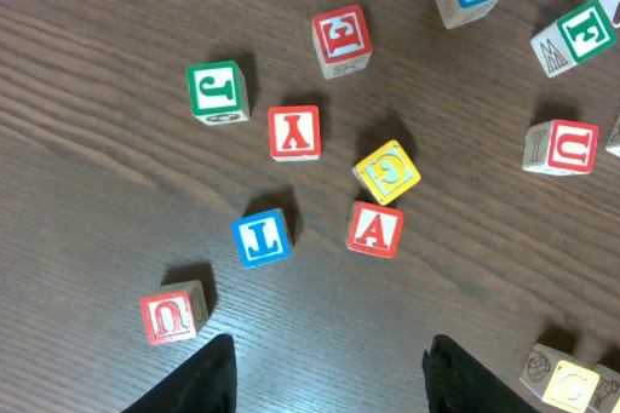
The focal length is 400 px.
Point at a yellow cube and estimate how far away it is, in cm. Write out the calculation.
Position in the image: (386, 173)
Edge pixels: (366, 188), (408, 158)
Span in the image = sqrt((408 - 366)^2 + (188 - 158)^2) = 52 px
Real span: about 3.2 cm
Depth = focal length * real span / span in the image = 400 * 3.2 / 52 = 24.6 cm
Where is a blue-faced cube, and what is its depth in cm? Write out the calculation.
Position in the image: (262, 237)
Edge pixels: (237, 245), (288, 231)
Span in the image = sqrt((288 - 237)^2 + (245 - 231)^2) = 53 px
Real span: about 3.2 cm
Depth = focal length * real span / span in the image = 400 * 3.2 / 53 = 24.2 cm
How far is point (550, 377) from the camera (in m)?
0.253
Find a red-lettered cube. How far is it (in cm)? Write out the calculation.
Position in the image: (294, 121)
Edge pixels: (293, 107), (295, 160)
Span in the image = sqrt((295 - 293)^2 + (160 - 107)^2) = 53 px
Real span: about 3.2 cm
Depth = focal length * real span / span in the image = 400 * 3.2 / 53 = 24.2 cm
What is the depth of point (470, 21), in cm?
26.4
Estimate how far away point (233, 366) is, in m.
0.094
